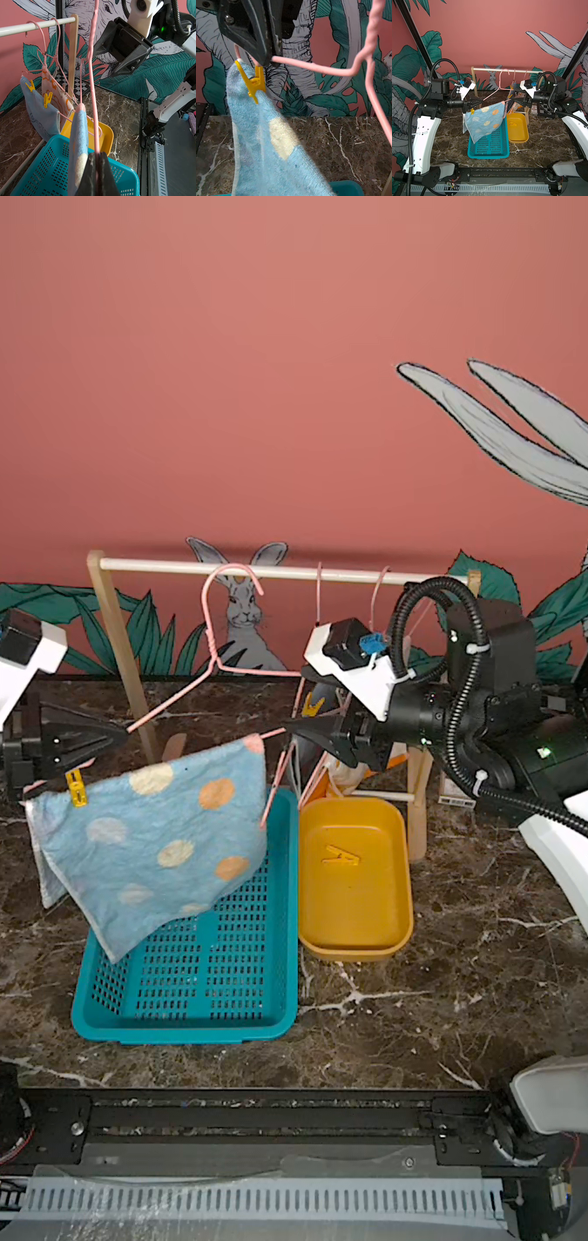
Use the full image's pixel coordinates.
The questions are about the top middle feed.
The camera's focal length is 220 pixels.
Find the depth of the yellow clothespin located at (250, 79). Answer in a sentence.
=> Seen from the camera, the yellow clothespin located at (250, 79) lies at a depth of 0.279m.
How far from the point at (214, 81) is the spotted towel located at (276, 169)? Answer in a sentence.
=> The spotted towel located at (276, 169) and the point at (214, 81) sit about 0.602m from each other.
From the viewpoint of this shot, is the spotted towel located at (276, 169) under 0.1m away?
=> no
What depth does the camera see the point at (335, 145) at? Answer in a sentence.
=> In camera coordinates, the point at (335, 145) has a depth of 0.707m.
What is the depth value of the point at (306, 163)? Answer in a sentence.
=> The range from the camera to the point at (306, 163) is 0.210m.
what depth is the point at (333, 80) at
Answer in a sentence.
=> Looking through the camera, the point at (333, 80) is about 0.791m away.
Based on this photo, what's the distance between the yellow clothespin located at (250, 79) and the point at (279, 96)? Answer in a sentence.
=> The distance of the yellow clothespin located at (250, 79) from the point at (279, 96) is about 0.549m.
Depth estimate for the point at (301, 38), please. Answer in a sentence.
=> The distance from the camera to the point at (301, 38) is 0.716m.
